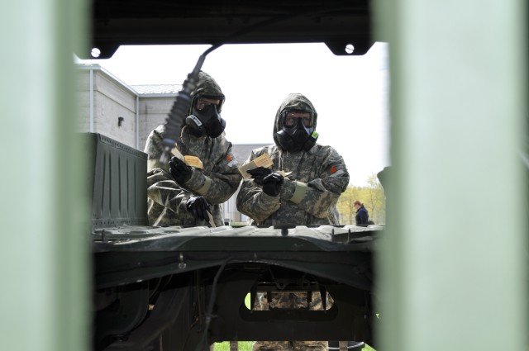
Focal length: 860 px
The direct distance between point 202,93 and the yellow detection paper near 255,164 works out to 81 centimeters.
The distance from point 16,237 to point 35,278 is 13 centimeters.
The estimated depth of the yellow detection paper near 255,164 from the camera is 466 centimeters.
Of point 202,93 and point 35,278, the shallower in depth is point 35,278.
Point 16,237 has a depth from the camera of 246 centimeters.
Point 515,59 lies at roughly 248 centimeters from the camera.
